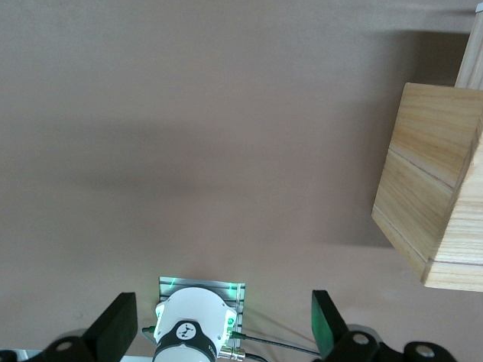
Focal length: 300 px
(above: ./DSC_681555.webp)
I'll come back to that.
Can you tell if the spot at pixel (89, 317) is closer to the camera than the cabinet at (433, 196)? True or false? False.
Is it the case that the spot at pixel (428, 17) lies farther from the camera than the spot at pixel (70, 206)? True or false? False.
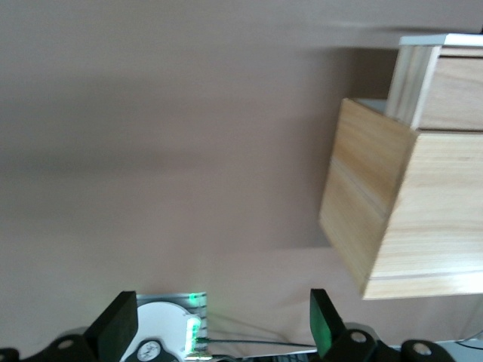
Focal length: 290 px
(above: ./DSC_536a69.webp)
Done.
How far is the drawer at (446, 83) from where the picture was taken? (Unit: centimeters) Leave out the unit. 33.5
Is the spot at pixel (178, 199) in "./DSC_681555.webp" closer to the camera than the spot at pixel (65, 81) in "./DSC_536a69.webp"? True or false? False.
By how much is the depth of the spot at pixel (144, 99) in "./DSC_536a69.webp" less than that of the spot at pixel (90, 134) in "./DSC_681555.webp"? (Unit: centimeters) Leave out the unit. 8.6
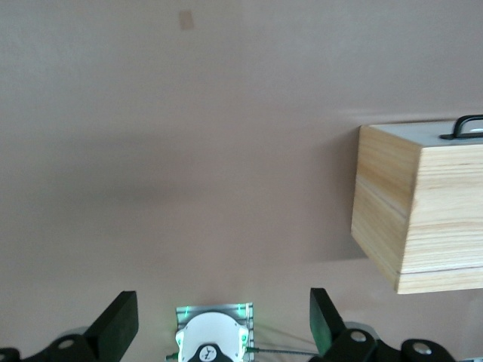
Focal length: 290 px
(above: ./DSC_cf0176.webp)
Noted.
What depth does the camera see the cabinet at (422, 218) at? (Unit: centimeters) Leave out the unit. 44.4
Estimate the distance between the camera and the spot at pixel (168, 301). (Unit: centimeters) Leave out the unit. 70.5
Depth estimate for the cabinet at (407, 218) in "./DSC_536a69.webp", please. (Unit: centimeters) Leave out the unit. 36.5
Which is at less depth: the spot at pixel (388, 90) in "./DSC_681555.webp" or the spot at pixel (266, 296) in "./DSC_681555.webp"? spot at pixel (388, 90) in "./DSC_681555.webp"
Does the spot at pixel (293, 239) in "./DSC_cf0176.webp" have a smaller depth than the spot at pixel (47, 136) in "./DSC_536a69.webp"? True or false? False.
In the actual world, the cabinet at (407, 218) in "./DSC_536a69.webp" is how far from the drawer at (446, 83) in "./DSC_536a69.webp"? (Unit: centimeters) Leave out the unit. 16.5
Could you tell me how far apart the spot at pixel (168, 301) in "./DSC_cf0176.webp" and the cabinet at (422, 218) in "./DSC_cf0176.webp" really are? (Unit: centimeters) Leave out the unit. 57.4
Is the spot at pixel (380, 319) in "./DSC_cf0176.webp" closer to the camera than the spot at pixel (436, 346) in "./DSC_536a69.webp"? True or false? False.
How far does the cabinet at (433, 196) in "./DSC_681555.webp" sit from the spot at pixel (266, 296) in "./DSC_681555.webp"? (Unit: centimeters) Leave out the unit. 40.8
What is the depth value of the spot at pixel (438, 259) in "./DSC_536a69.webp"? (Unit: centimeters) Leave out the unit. 40.3
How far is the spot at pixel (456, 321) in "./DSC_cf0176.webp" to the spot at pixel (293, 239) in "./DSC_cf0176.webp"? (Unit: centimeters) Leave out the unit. 52.9
